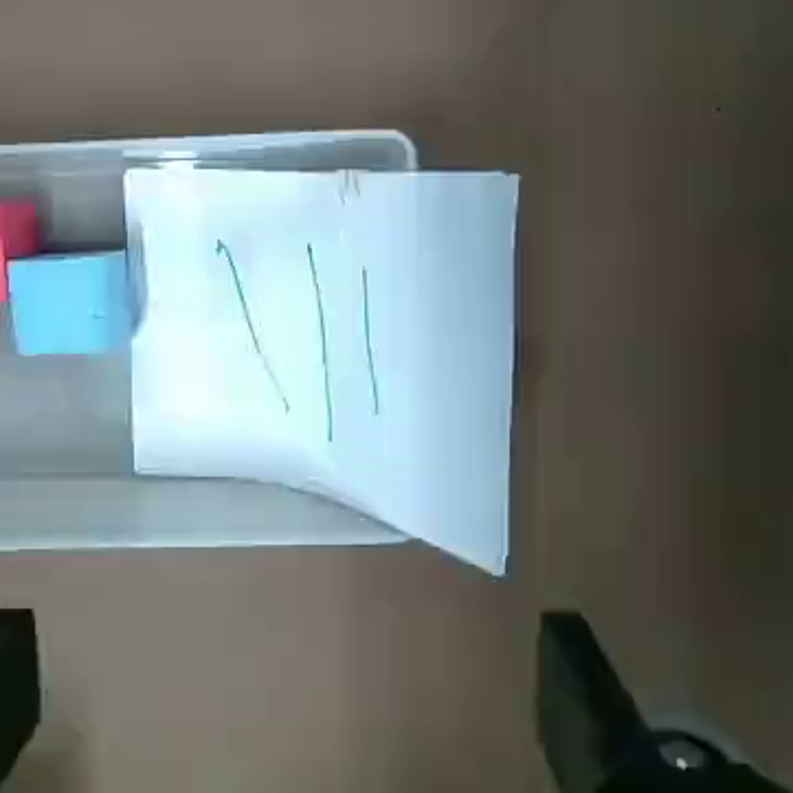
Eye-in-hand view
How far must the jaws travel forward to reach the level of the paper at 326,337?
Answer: About 0.43 metres.
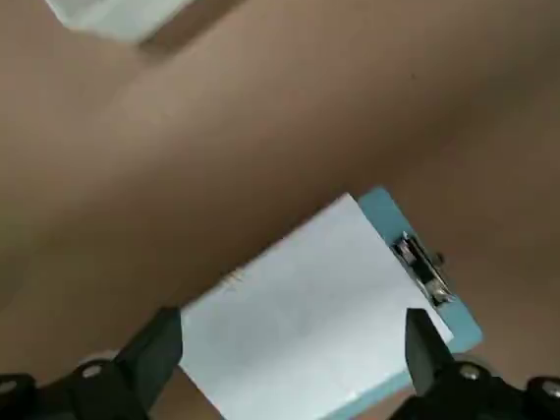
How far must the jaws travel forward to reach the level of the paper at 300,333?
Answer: About 0.29 metres.
